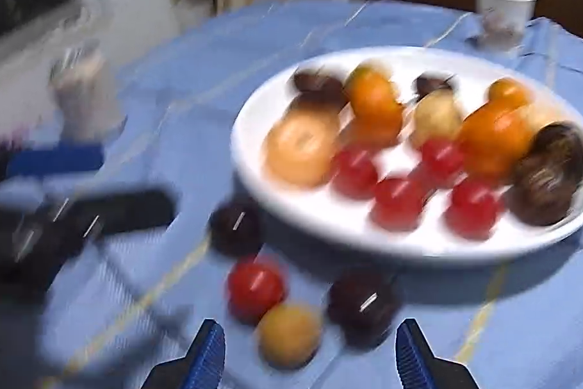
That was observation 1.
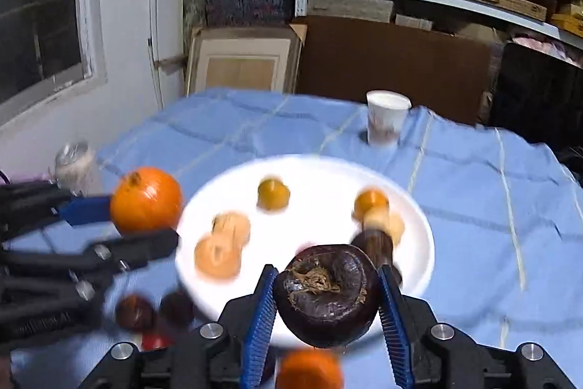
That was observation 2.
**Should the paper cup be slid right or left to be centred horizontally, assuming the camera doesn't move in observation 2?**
left

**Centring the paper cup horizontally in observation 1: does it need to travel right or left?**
left

